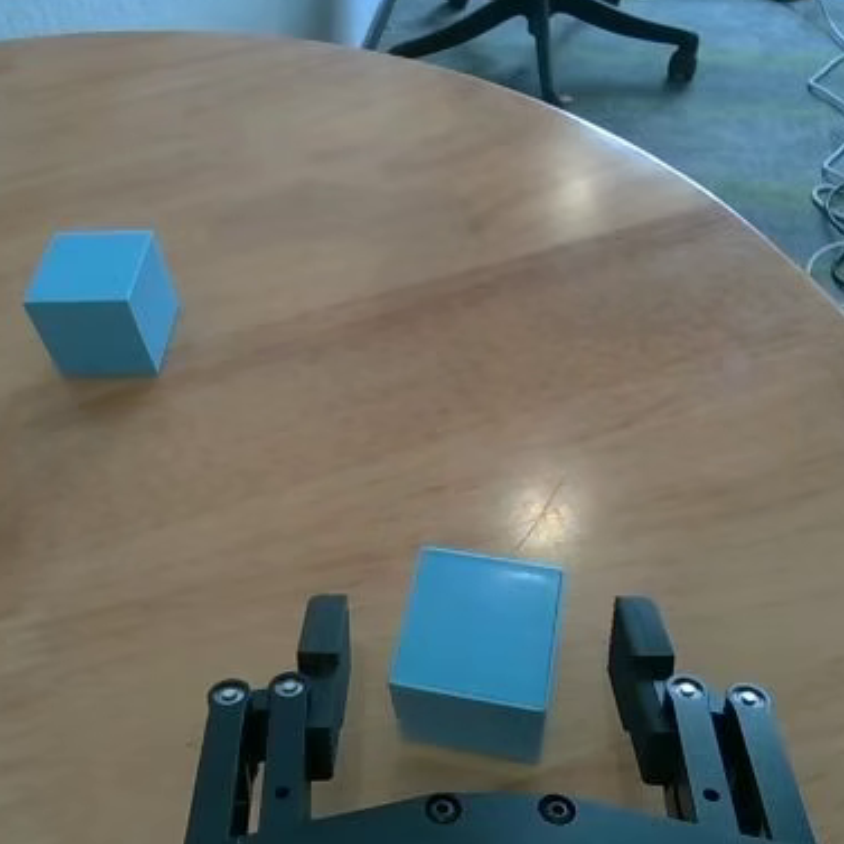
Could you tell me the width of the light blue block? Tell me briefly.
Just about 30 mm.
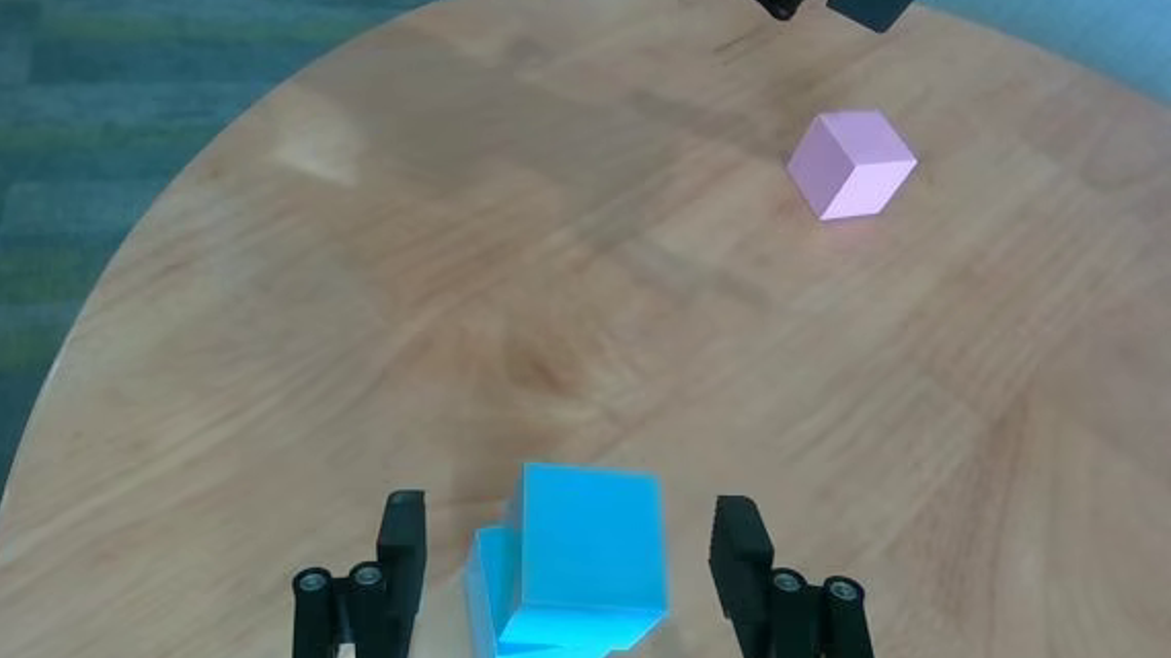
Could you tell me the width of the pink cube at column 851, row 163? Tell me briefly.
Just about 43 mm.
